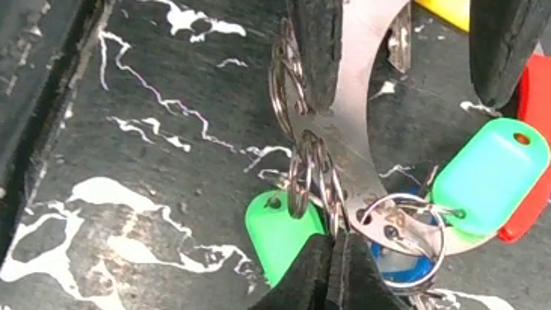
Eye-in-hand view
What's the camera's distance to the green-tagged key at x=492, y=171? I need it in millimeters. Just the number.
174
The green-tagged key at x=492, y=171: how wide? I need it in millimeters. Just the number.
21
